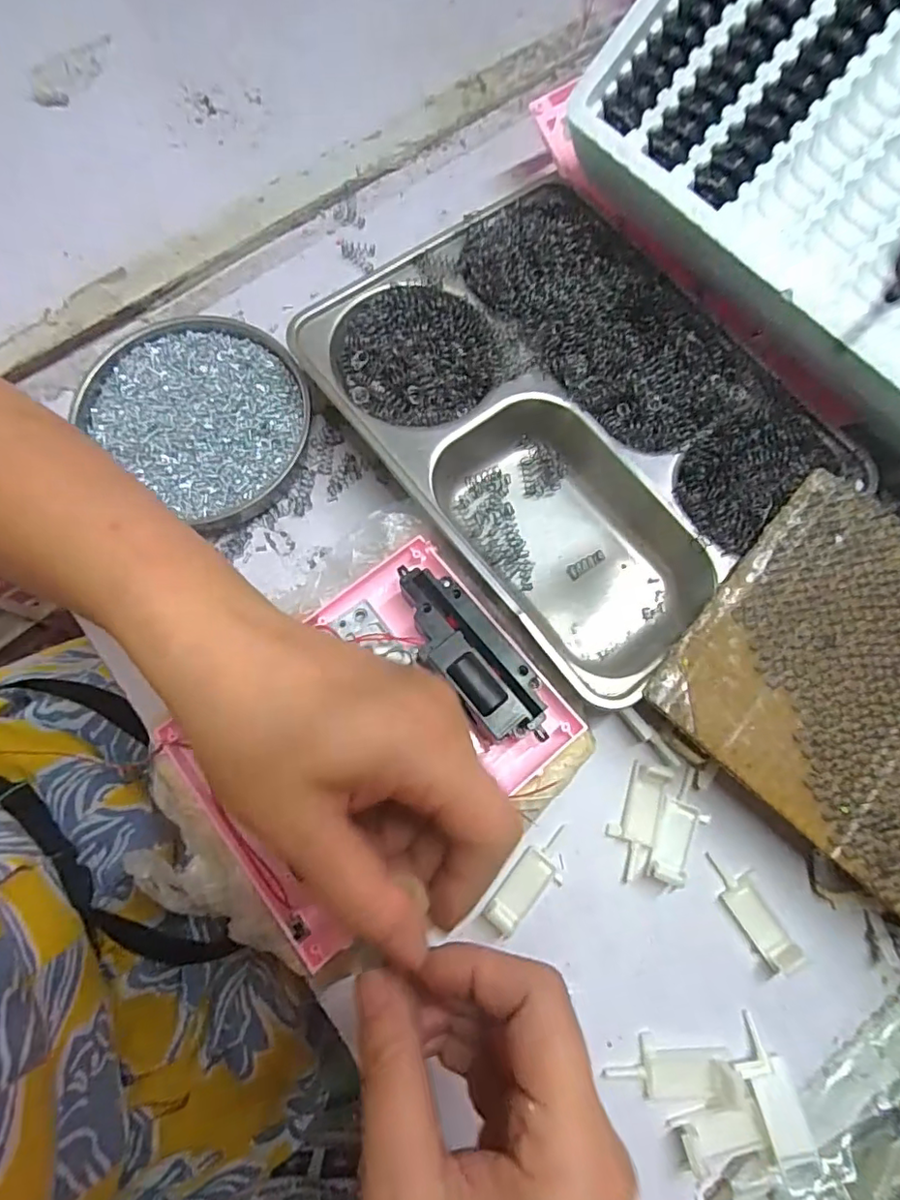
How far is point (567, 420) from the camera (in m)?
0.310
